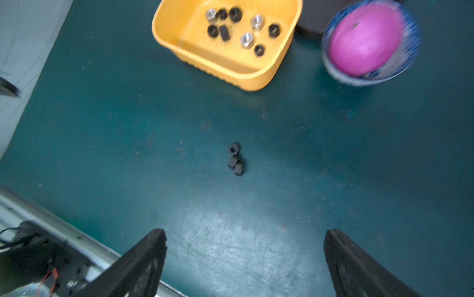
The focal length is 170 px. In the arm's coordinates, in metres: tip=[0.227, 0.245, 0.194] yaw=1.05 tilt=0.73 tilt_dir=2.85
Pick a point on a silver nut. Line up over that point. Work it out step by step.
Silver nut: at (247, 37)
Where the gripper would land: (264, 208)
Gap right in the image ≈ -0.023 m
Gap up in the image ≈ 0.296 m
Image right, in the arm's axes = (cos(yaw), sin(yaw)) = (cos(1.05), sin(1.05)) = (0.498, 0.867)
Image up, in the arm's axes = (-sin(yaw), cos(yaw)) = (-0.867, 0.498)
Move = gap right × image right + gap up × image up = -0.023 × (0.498, 0.867) + 0.296 × (-0.867, 0.498) = (-0.268, 0.127) m
New position = tip + move = (0.227, 0.245) + (-0.268, 0.127) = (-0.041, 0.372) m
Distance to move = √((-0.268)² + 0.127²) = 0.297 m
Lined up to begin with (within 0.02 m)? 0.297 ≥ 0.02, so no
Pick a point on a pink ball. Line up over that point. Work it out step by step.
Pink ball: at (366, 39)
Where the gripper would land: (264, 208)
Gap right in the image ≈ 0.140 m
Gap up in the image ≈ 0.200 m
Image right, in the arm's axes = (cos(yaw), sin(yaw)) = (cos(1.05), sin(1.05)) = (0.498, 0.867)
Image up, in the arm's axes = (-sin(yaw), cos(yaw)) = (-0.867, 0.498)
Move = gap right × image right + gap up × image up = 0.140 × (0.498, 0.867) + 0.200 × (-0.867, 0.498) = (-0.104, 0.221) m
New position = tip + move = (0.227, 0.245) + (-0.104, 0.221) = (0.123, 0.466) m
Distance to move = √((-0.104)² + 0.221²) = 0.244 m
Lined up to begin with (within 0.02 m)? 0.244 ≥ 0.02, so no
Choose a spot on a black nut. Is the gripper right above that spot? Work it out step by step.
Black nut: at (236, 11)
Where the gripper would land: (264, 208)
Gap right in the image ≈ -0.046 m
Gap up in the image ≈ 0.353 m
Image right, in the arm's axes = (cos(yaw), sin(yaw)) = (cos(1.05), sin(1.05)) = (0.498, 0.867)
Image up, in the arm's axes = (-sin(yaw), cos(yaw)) = (-0.867, 0.498)
Move = gap right × image right + gap up × image up = -0.046 × (0.498, 0.867) + 0.353 × (-0.867, 0.498) = (-0.329, 0.136) m
New position = tip + move = (0.227, 0.245) + (-0.329, 0.136) = (-0.102, 0.381) m
Distance to move = √((-0.329)² + 0.136²) = 0.356 m
Lined up (within 0.02 m)? 0.356 ≥ 0.02, so no
